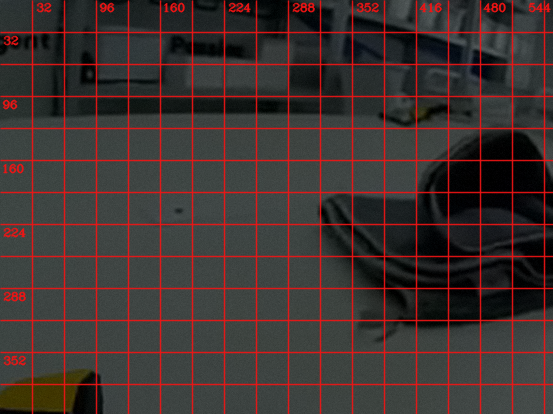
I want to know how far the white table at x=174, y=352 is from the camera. 0.23 m.
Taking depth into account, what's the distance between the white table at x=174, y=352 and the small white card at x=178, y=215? 0.21 m.
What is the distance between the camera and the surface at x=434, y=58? 4.21 m.
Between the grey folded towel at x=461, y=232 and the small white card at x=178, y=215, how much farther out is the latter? 0.12 m.
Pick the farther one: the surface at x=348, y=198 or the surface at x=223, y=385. The surface at x=348, y=198.
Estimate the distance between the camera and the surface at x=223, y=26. 2.83 m.
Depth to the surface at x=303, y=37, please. 3.17 m.
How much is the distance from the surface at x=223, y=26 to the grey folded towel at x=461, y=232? 2.84 m.
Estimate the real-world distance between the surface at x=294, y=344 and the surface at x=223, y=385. 0.05 m.
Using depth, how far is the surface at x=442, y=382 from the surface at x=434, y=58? 4.54 m.
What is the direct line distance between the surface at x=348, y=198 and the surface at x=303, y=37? 3.01 m.
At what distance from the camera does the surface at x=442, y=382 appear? 0.22 m.
